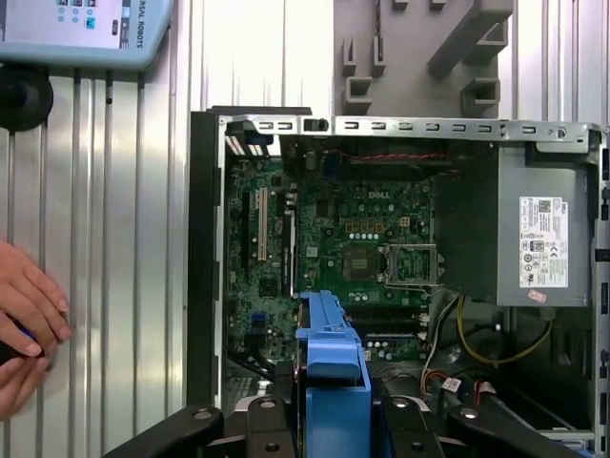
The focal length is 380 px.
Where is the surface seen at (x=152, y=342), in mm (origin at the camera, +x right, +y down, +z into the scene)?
(-189, 136, 472)

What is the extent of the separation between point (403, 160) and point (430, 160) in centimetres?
2.3

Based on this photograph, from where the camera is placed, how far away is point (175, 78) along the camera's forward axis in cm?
47.6

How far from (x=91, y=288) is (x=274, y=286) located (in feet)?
0.766

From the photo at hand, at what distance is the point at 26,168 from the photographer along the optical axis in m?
0.470

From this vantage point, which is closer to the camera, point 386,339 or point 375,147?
point 375,147

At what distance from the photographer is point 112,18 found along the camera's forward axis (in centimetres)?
44.3

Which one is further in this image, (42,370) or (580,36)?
(580,36)

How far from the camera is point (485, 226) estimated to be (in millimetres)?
343

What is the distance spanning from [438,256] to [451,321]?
0.305 ft

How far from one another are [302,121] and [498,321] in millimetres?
358

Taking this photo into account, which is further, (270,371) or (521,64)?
(521,64)

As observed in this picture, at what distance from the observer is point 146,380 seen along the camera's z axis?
1.545 ft

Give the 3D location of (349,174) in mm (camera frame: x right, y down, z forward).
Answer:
(46, -59, 378)

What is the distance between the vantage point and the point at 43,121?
47.4 centimetres

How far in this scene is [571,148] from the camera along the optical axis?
311mm

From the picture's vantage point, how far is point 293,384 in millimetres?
134
